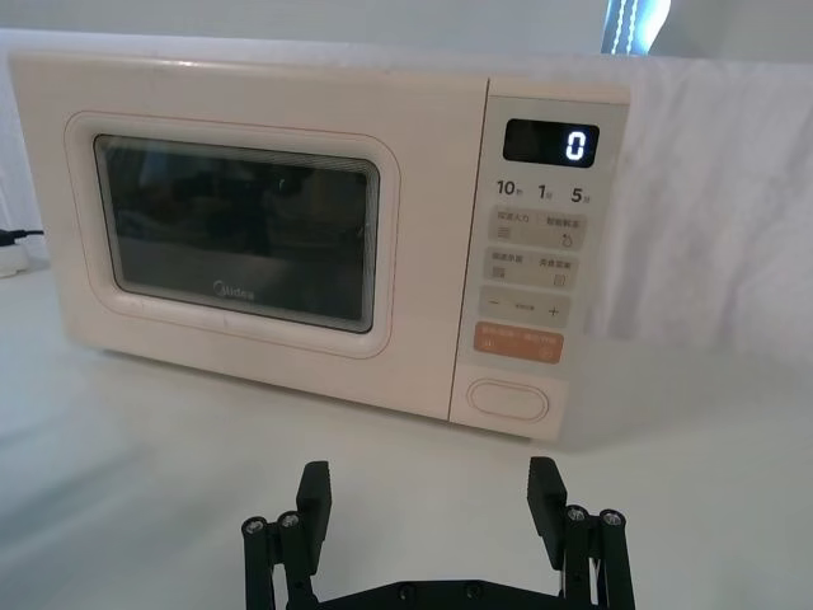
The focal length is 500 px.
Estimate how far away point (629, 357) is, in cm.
52.1
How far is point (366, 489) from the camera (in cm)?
32.4
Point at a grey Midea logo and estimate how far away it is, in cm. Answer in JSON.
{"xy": [224, 291], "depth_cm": 39.0}
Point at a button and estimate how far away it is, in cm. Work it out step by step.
Position in the image: (501, 399)
Edges: (468, 392), (547, 407)
Size in the image = sqrt((547 - 468)^2 + (407 - 392)^2) = 80 px
True size: about 5.7 cm
Distance from the camera = focal length * true size / size in the image = 500 * 5.7 / 80 = 35.6 cm
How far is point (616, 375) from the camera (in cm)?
48.5
